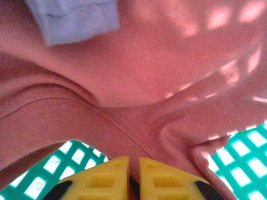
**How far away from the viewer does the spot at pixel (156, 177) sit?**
Approximately 7.0cm.

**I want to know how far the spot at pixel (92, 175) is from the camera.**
Approximately 7.0cm.

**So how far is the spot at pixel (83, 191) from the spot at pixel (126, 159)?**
Approximately 3.1cm.

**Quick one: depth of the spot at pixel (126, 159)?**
Approximately 8.6cm.

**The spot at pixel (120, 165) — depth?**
Approximately 7.8cm.

